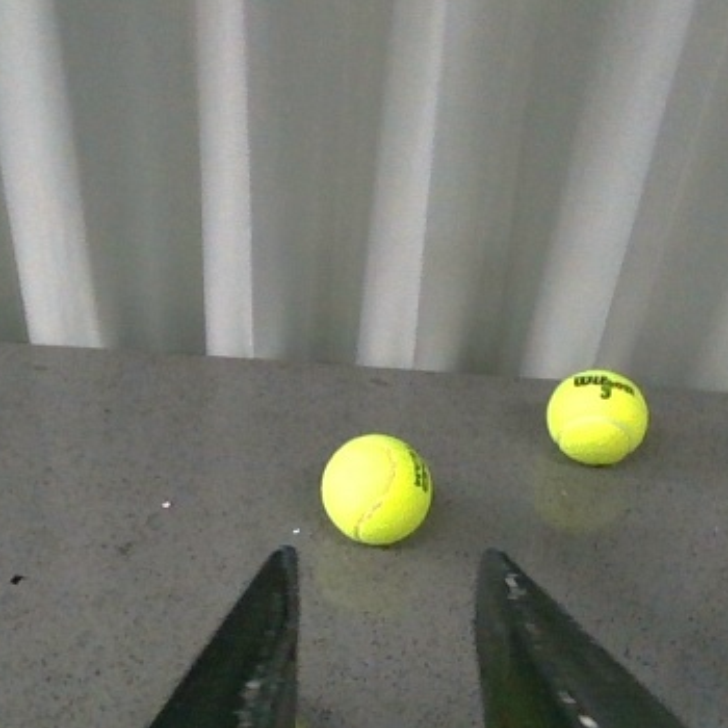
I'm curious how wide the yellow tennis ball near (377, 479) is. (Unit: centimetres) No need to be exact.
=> 7 centimeters
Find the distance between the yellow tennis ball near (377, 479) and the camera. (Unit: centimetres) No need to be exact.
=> 49 centimeters
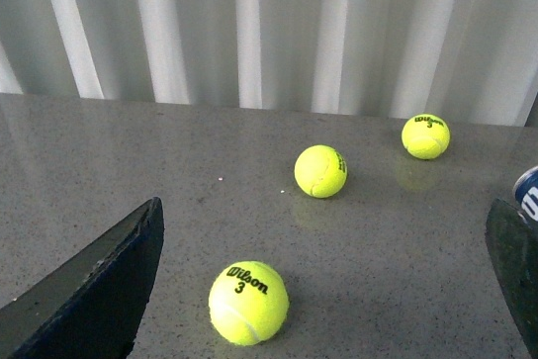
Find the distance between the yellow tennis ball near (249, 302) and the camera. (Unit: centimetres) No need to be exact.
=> 32 centimeters
